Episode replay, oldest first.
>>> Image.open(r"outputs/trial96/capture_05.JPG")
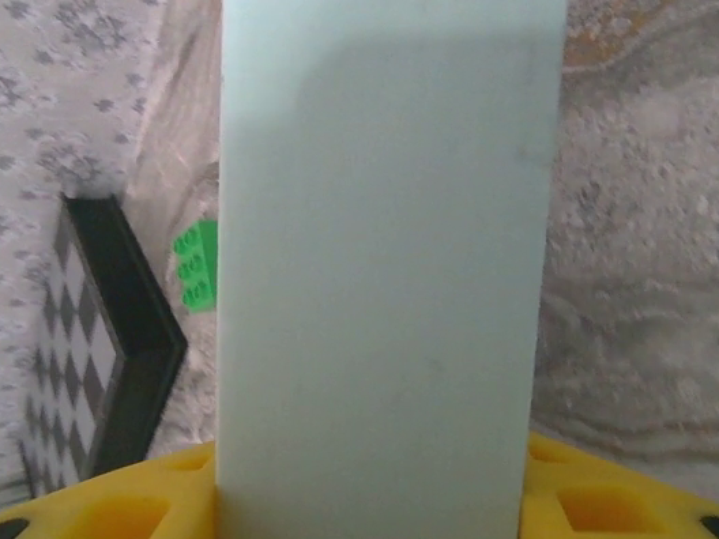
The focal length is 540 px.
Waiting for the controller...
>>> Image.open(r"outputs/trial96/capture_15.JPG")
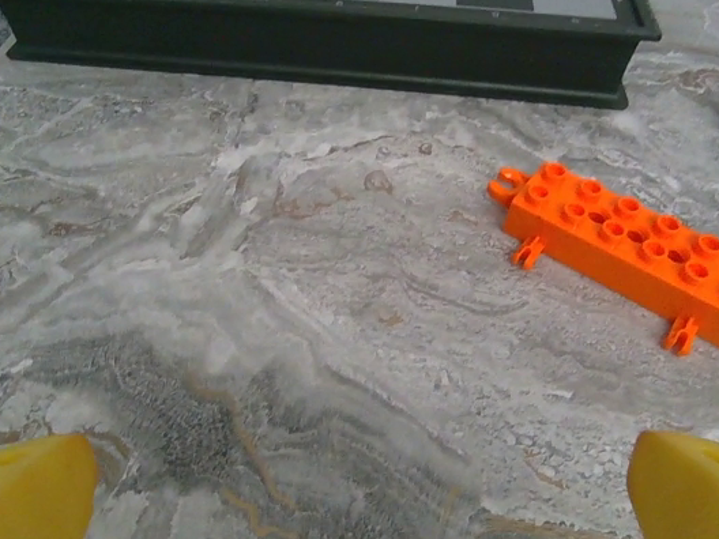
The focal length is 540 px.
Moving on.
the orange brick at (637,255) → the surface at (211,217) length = 7.0 inches
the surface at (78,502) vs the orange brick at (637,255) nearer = the surface at (78,502)
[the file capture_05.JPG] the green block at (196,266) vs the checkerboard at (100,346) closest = the green block
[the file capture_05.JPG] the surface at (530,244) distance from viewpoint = 2.4 inches
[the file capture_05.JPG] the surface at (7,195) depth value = 16.6 inches
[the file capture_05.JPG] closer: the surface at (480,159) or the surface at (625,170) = the surface at (480,159)
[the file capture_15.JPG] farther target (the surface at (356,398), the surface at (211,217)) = the surface at (211,217)
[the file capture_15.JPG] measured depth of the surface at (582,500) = 6.7 inches
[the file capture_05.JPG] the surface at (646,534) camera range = 2.4 inches
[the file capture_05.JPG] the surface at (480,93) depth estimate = 2.4 inches
